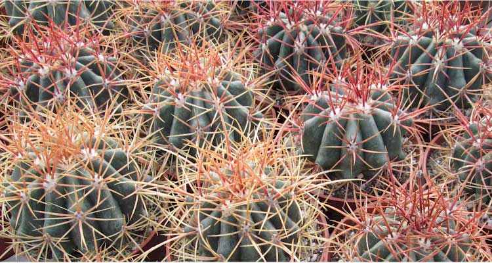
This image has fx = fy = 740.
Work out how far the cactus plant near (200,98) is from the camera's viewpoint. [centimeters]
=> about 54.4 centimeters
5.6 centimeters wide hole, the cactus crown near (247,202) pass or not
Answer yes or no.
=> no
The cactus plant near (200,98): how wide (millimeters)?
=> about 83 millimeters
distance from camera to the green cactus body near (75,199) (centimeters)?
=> about 49.6 centimeters
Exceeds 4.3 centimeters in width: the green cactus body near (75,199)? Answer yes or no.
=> yes
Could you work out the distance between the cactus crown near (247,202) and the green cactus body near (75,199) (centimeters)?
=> about 12.5 centimeters
